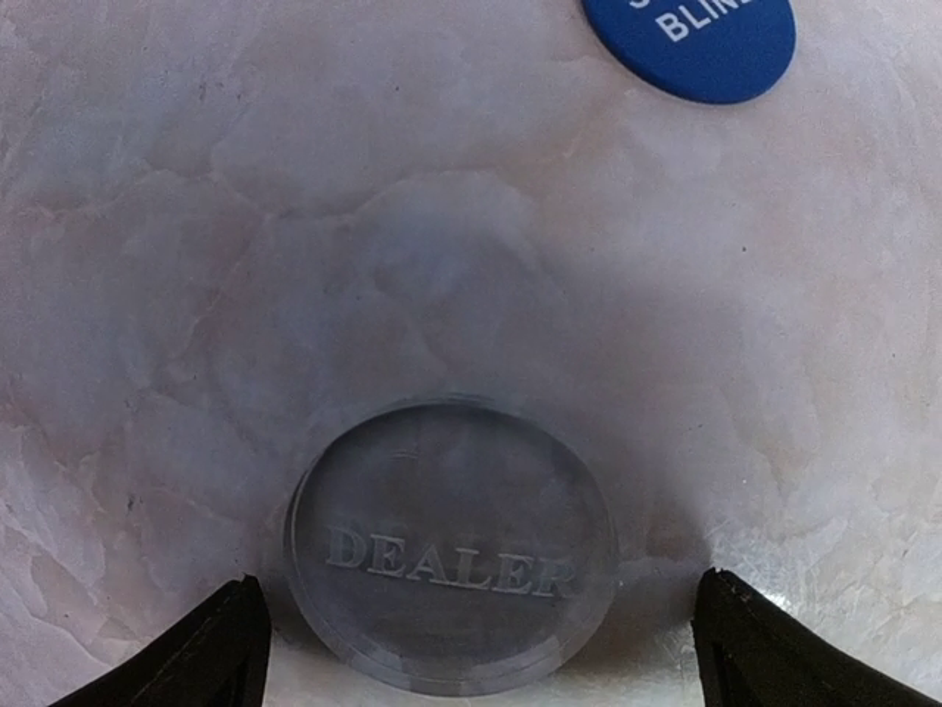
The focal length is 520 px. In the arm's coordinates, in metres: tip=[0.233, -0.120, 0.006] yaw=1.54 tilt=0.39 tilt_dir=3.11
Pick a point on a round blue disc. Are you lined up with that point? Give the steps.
Round blue disc: at (701, 50)
Where the gripper would land: (479, 611)
Gap right in the image ≈ 0.046 m
Gap up in the image ≈ 0.109 m
Image right, in the arm's axes = (cos(yaw), sin(yaw)) = (cos(1.54), sin(1.54)) = (0.031, 1.000)
Image up, in the arm's axes = (-sin(yaw), cos(yaw)) = (-1.000, 0.031)
Move = gap right × image right + gap up × image up = 0.046 × (0.031, 1.000) + 0.109 × (-1.000, 0.031) = (-0.108, 0.049) m
Target = tip + move = (0.233, -0.120) + (-0.108, 0.049) = (0.125, -0.071) m
Length of the move = √((-0.108)² + 0.049²) = 0.119 m
Lined up (within 0.02 m)? 0.119 ≥ 0.02, so no
